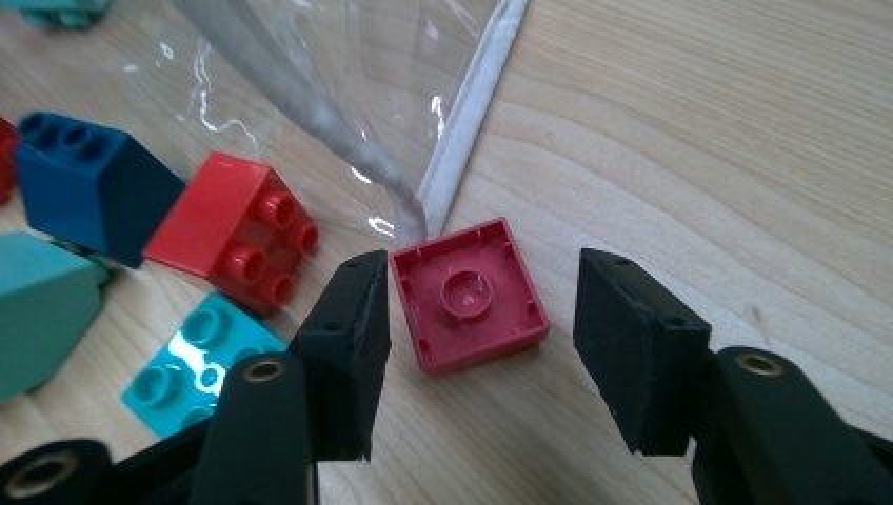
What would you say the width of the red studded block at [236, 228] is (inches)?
1.4 inches, roughly.

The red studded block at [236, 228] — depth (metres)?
Estimated at 0.107 metres.

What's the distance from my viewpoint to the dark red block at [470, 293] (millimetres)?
The camera is 115 millimetres from the dark red block at [470, 293].

